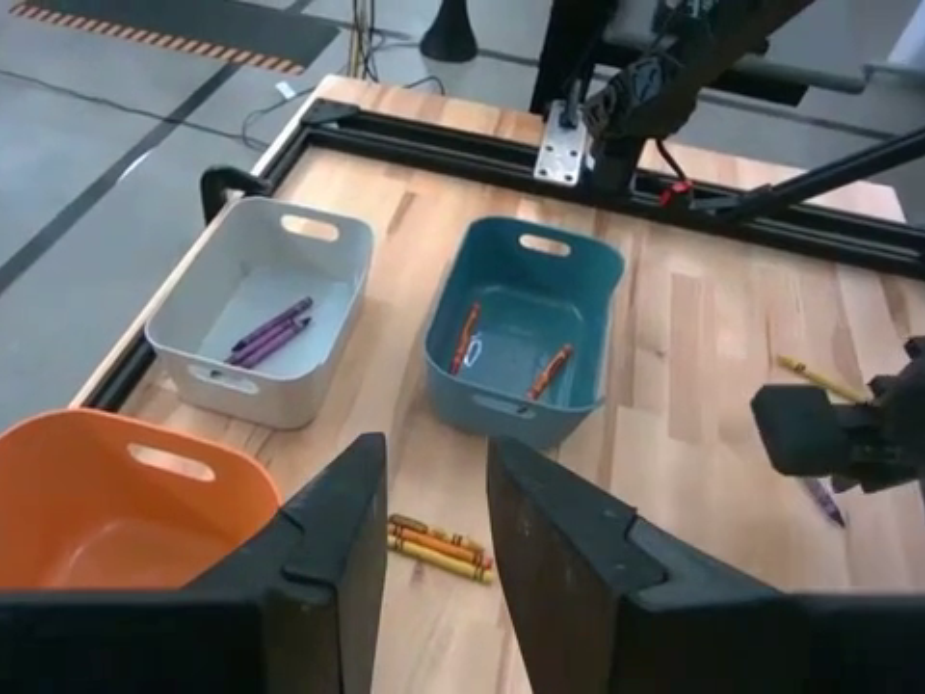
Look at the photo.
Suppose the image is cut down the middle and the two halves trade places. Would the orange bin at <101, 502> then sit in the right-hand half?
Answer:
yes
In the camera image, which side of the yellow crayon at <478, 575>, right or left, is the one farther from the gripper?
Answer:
right
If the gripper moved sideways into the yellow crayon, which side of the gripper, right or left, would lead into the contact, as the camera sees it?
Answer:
right
